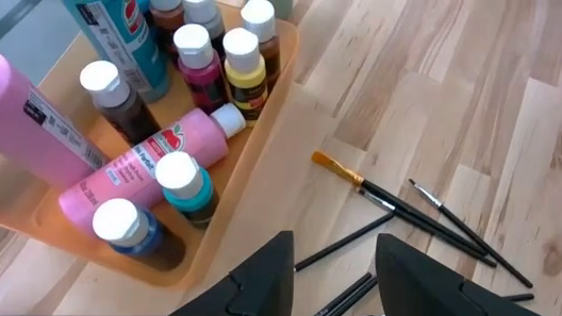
**am I lined up on the tray seen at (x=263, y=126) to within 0.8 inches**
Nope

**Is the tray seen at (x=263, y=126) still farther away than 20 inches along the line the tool tip is pointing?**
Nope

**Question for the scene: gripper goes 20 inches ahead in its facing direction — is the orange-bristled brush seen at (x=387, y=202) still beyond it?**
Nope

**Work out how far left or right the orange-bristled brush seen at (x=387, y=202) is from the claw. Measure in inches.**
Approximately 2.6 inches right.

